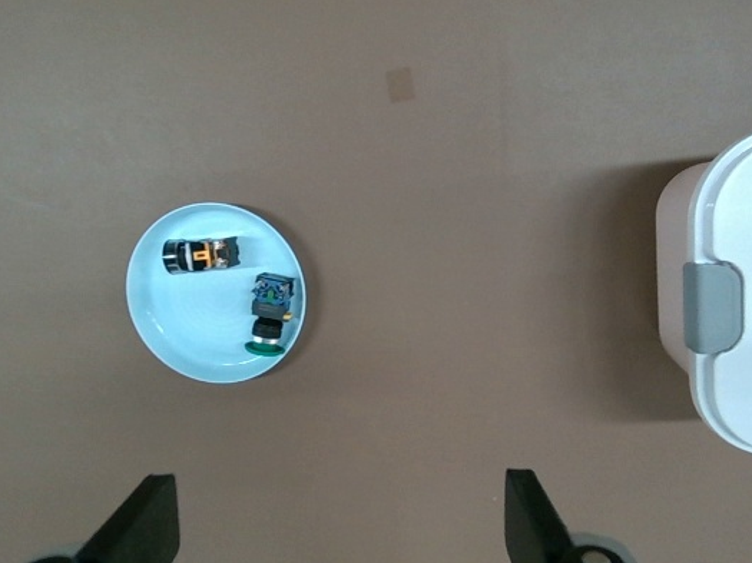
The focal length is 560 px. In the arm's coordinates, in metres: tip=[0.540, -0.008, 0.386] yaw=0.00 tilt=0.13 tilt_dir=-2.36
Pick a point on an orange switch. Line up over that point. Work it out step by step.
Orange switch: at (202, 254)
Going straight down, the gripper lands at: (406, 264)
Error right in the picture ≈ -0.193 m
Error up in the picture ≈ 0.016 m
Picture right, in the arm's axes = (cos(yaw), sin(yaw)) = (cos(0.00), sin(0.00)) = (1.000, 0.000)
Picture up, in the arm's axes = (-sin(yaw), cos(yaw)) = (0.000, 1.000)
Move = error right × picture right + error up × picture up = -0.193 × (1.000, 0.000) + 0.016 × (0.000, 1.000) = (-0.193, 0.016) m
New position = tip + move = (0.540, -0.008) + (-0.193, 0.016) = (0.347, 0.008) m
Distance to move = √((-0.193)² + 0.016²) = 0.194 m
Already lined up (within 0.02 m)? 0.194 ≥ 0.02, so no
